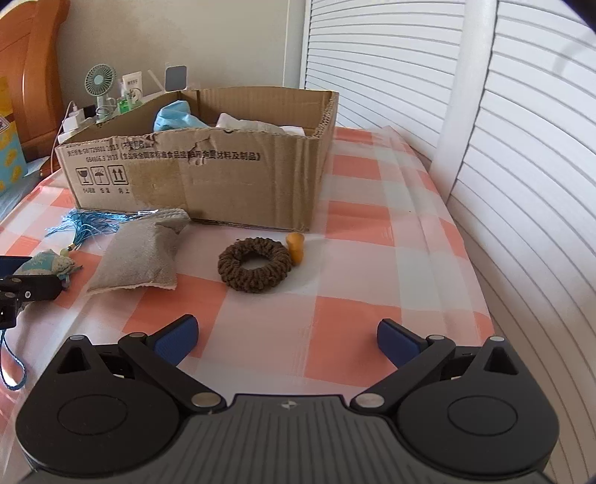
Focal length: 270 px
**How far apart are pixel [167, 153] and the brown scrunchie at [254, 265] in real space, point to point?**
10.4 centimeters.

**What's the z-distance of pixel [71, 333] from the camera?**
13.6 centimeters.

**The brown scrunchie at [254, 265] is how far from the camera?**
18.7 centimeters.

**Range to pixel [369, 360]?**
13.8 centimeters.

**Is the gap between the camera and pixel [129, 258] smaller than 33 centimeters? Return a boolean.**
True

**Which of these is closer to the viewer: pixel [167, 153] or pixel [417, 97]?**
Pixel [167, 153].

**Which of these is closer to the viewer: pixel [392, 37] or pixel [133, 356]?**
Pixel [133, 356].

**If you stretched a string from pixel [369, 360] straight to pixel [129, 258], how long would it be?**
15.4 centimeters.

